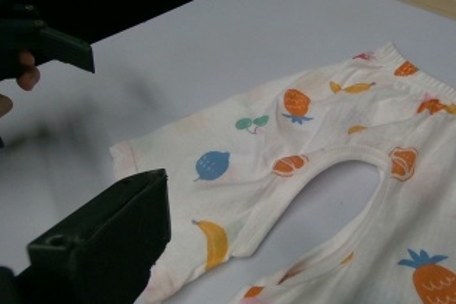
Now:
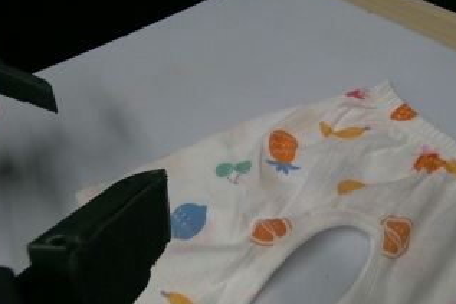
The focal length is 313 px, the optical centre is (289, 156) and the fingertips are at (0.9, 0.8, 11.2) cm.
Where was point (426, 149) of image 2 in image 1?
[428, 96]
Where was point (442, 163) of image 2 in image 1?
[442, 106]
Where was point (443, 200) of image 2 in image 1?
[445, 136]
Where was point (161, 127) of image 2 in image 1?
[183, 93]
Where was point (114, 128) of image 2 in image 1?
[139, 97]
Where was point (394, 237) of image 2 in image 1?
[402, 162]
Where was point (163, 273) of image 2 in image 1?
[193, 205]
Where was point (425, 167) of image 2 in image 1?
[427, 108]
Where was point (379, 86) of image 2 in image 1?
[382, 47]
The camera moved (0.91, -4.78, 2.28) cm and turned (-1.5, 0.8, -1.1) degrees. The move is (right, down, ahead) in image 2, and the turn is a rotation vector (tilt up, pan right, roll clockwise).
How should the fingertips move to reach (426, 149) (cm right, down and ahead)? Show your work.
Match in image 1: (428, 96)
Lens distortion: small
Corrected for the turn = (428, 96) rotated by (1.5, -0.8, 1.1) degrees = (425, 90)
Shift in y = 90 - 149 = -59 px
Pixels from centre = 90 - 156 = -66 px
Depth = (focal length * move down - pixels from centre * move ahead) / shift = (313 * (-4.78) - (-66) * 2.28) / (-59) = (-1496.14 - (-150.48)) / (-59) = -1345.66 / (-59) = 22.8 cm
Right of the camera = (x - centre x) * depth / focal length = (426 - 289) * 22.8 / 313 = 10.0 cm
Down from the camera = (y - centre y) * depth / focal length = (149 - 156) * 22.8 / 313 = -0.5 cm
From the fingertips = (right, down, depth) - fingertips = (10.0, -0.5, 22.8) - (0.9, 0.8, 11.2) = (9.1, -1.3, 11.6) cm
Would closing now pinch that exact spot? no
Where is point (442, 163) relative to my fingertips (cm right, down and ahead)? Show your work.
Match in image 1: (442, 106)
Lens distortion: small
Corrected for the turn = (442, 106) rotated by (1.5, -0.8, 1.1) degrees = (438, 101)
Shift in y = 101 - 163 = -62 px
Pixels from centre = 101 - 156 = -55 px
Depth = (focal length * move down - pixels from centre * move ahead) / shift = (313 * (-4.78) - (-55) * 2.28) / (-62) = (-1496.14 - (-125.4)) / (-62) = -1370.74 / (-62) = 22.1 cm
Right of the camera = (x - centre x) * depth / focal length = (442 - 289) * 22.1 / 313 = 10.8 cm
Down from the camera = (y - centre y) * depth / focal length = (163 - 156) * 22.1 / 313 = 0.5 cm
From the fingertips = (right, down, depth) - fingertips = (10.8, 0.5, 22.1) - (0.9, 0.8, 11.2) = (9.9, -0.3, 10.9) cm
Would closing now pinch that exact spot? no
